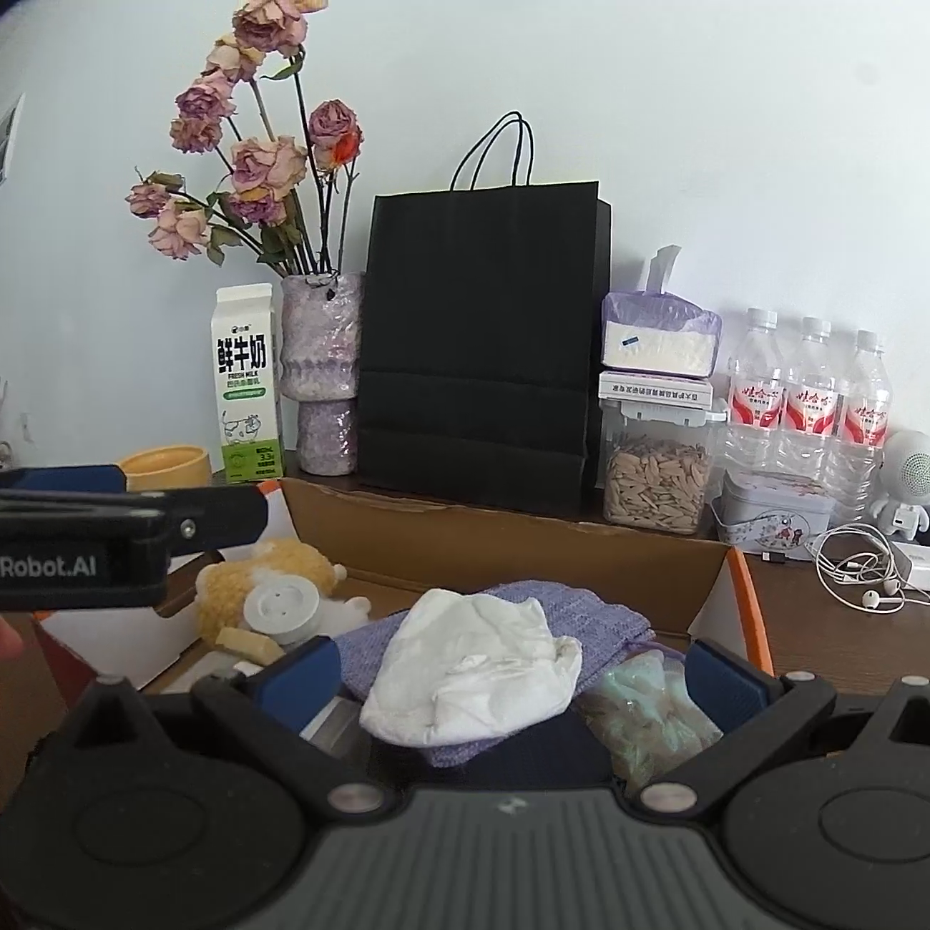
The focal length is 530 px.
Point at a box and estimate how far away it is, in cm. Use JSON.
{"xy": [245, 315], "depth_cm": 51.7}
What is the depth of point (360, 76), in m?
0.52
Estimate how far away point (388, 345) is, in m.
0.54
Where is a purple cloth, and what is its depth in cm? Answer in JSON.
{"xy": [575, 612], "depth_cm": 26.5}
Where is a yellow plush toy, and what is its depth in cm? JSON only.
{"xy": [225, 586], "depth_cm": 25.6}
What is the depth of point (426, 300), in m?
0.51
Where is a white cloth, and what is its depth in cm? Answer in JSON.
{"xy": [471, 667], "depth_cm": 18.2}
